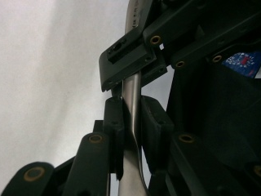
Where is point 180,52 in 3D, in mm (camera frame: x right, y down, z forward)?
(29, -27, 108)

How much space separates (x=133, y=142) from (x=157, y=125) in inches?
0.90

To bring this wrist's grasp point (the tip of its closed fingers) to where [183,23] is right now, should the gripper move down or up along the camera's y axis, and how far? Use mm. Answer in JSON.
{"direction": "up", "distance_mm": 45}

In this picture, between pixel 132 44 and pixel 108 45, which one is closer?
pixel 132 44

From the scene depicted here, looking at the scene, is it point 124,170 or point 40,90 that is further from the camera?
point 40,90

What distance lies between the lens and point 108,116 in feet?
0.258

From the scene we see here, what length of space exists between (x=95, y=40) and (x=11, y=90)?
83mm

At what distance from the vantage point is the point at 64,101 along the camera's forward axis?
15.1 centimetres

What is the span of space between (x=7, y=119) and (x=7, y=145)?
0.022 m

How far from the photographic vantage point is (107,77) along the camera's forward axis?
91mm

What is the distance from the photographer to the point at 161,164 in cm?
7.5

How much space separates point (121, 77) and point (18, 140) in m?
0.112

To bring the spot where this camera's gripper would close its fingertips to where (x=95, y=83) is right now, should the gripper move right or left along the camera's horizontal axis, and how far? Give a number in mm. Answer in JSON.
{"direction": "left", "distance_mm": 32}

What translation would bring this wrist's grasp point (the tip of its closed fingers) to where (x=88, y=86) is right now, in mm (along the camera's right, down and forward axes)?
(-38, -18, 43)

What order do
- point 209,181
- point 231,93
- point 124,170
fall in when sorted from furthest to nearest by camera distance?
1. point 231,93
2. point 124,170
3. point 209,181

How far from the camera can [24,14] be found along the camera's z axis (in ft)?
0.459

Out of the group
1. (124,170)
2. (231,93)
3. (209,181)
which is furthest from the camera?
(231,93)

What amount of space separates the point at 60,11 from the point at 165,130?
139 mm

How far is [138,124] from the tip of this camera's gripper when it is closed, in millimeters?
24

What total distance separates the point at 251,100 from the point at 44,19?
25.1 cm

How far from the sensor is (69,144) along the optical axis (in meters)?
0.153

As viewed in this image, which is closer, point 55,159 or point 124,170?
point 124,170

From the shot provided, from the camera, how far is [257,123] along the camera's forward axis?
229mm

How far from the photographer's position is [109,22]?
6.39 inches

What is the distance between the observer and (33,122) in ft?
0.471

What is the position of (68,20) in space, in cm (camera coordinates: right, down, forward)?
(-5.4, -6.8, 15.1)

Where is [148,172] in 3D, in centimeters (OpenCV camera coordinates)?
(1.7, 7.4, 17.7)
